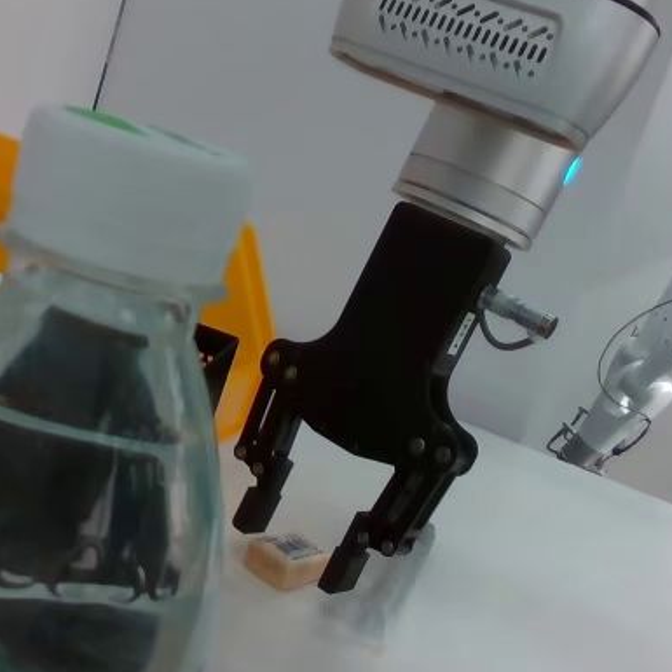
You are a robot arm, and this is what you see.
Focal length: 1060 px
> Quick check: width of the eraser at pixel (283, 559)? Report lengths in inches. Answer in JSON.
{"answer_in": 1.3}
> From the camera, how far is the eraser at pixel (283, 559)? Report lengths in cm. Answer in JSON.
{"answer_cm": 43.7}
